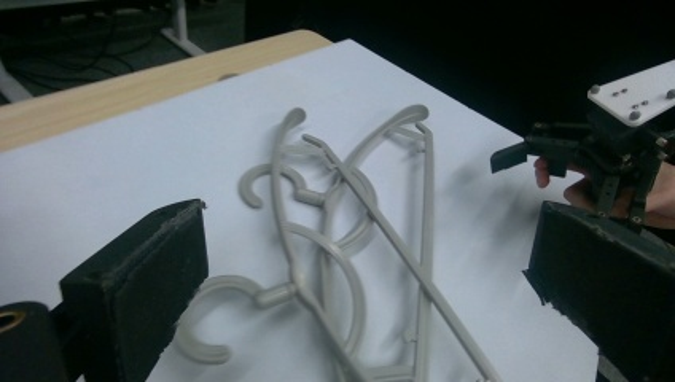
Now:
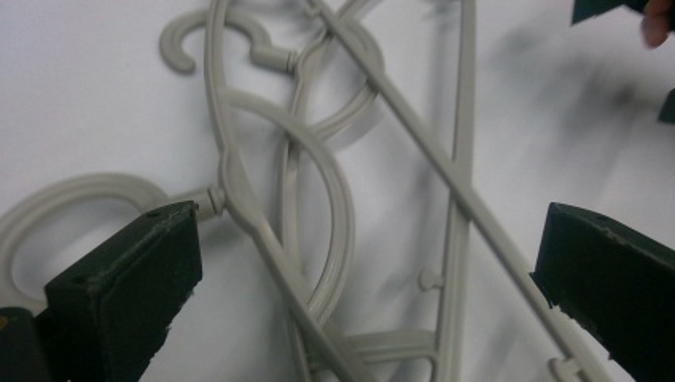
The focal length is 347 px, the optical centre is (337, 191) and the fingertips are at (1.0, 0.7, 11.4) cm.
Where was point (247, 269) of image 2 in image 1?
[304, 333]
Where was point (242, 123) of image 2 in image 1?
[293, 239]
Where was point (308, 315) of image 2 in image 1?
[344, 353]
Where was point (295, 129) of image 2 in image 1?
[325, 244]
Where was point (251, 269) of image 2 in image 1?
[307, 332]
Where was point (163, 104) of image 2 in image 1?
[246, 228]
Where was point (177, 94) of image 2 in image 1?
[253, 222]
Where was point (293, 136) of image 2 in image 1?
[324, 248]
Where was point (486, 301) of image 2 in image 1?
[443, 351]
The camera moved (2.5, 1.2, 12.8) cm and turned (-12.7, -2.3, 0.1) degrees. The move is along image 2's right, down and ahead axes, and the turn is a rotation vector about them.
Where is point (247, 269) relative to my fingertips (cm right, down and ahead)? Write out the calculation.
In image 1: (304, 333)
Lens distortion: small
With the camera's turn undone = (304, 333) rotated by (12.7, 2.3, -0.1) degrees = (320, 249)
Shift in x = 320 - 247 = 73 px
Pixels from centre = 320 - 337 = -17 px
Depth = (focal length · move right - pixels from centre · move ahead) / shift = (347 · 2.5 - (-17) · 12.8) / 73 = (867.5 - (-217.6)) / 73 = 1085.1 / 73 = 14.9 cm
Right of the camera = (x - centre x) · depth / focal length = (247 - 337) · 14.9 / 347 = -3.9 cm
Down from the camera = (y - centre y) · depth / focal length = (269 - 191) · 14.9 / 347 = 3.3 cm
From the fingertips = (right, down, depth) - fingertips = (-3.9, 3.3, 14.9) - (1.0, 0.7, 11.4) = (-4.9, 2.6, 3.5) cm
Is that point where the fingertips would close? no
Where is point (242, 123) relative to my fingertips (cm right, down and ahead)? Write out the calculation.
In image 1: (293, 239)
Lens distortion: small
With the camera's turn undone = (293, 239) rotated by (12.7, 2.3, -0.1) degrees = (307, 162)
Shift in x = 307 - 242 = 65 px
Pixels from centre = 307 - 337 = -30 px
Depth = (focal length · move right - pixels from centre · move ahead) / shift = (347 · 2.5 - (-30) · 12.8) / 65 = (867.5 - (-384)) / 65 = 1251.5 / 65 = 19.3 cm
Right of the camera = (x - centre x) · depth / focal length = (242 - 337) · 19.3 / 347 = -5.3 cm
Down from the camera = (y - centre y) · depth / focal length = (123 - 191) · 19.3 / 347 = -3.8 cm
From the fingertips = (right, down, depth) - fingertips = (-5.3, -3.8, 19.3) - (1.0, 0.7, 11.4) = (-6.3, -4.5, 7.9) cm
Is that point where the fingertips would close? no
